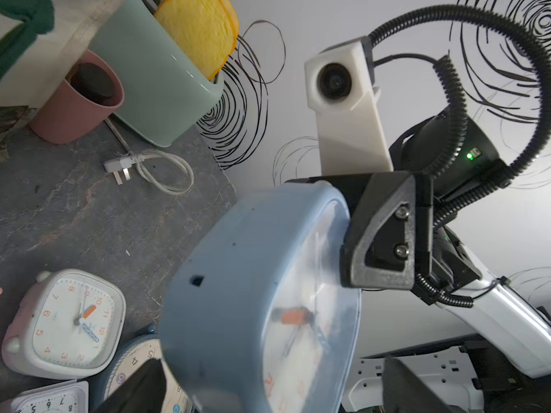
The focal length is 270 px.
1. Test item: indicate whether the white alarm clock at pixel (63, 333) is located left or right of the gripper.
The answer is left.
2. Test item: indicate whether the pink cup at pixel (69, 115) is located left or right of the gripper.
The answer is left.
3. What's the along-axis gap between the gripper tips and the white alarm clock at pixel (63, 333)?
Roughly 124mm.
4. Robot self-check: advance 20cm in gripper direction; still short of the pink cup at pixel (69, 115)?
Yes
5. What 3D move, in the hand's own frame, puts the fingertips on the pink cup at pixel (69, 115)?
Move 239mm left, 39mm up and 271mm forward.
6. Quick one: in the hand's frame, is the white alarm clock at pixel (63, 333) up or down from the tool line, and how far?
Move 128mm down.
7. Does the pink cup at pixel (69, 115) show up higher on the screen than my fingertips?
Yes.
